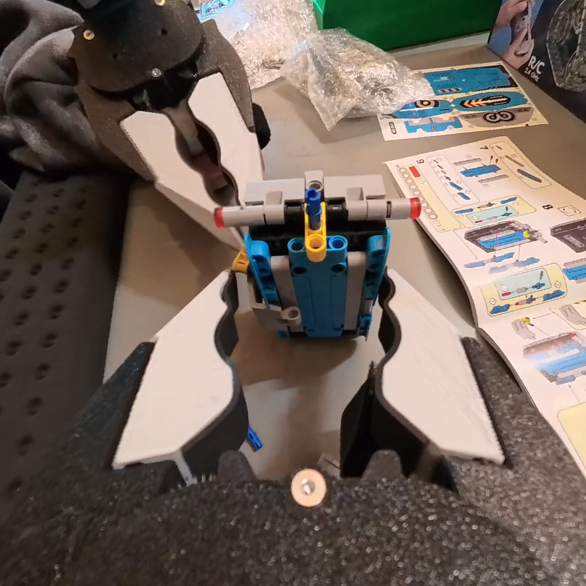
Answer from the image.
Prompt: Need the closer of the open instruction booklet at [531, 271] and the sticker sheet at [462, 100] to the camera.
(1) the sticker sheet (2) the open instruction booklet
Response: (2)

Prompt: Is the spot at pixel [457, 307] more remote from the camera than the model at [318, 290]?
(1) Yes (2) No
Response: (1)

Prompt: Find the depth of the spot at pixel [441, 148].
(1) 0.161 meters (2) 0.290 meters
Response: (2)

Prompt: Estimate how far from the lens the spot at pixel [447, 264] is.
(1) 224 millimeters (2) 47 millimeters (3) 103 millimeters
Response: (1)

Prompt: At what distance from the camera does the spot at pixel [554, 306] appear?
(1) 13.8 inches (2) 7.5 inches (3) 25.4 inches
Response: (2)

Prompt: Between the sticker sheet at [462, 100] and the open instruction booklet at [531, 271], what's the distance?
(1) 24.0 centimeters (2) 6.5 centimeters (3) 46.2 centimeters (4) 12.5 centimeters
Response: (1)

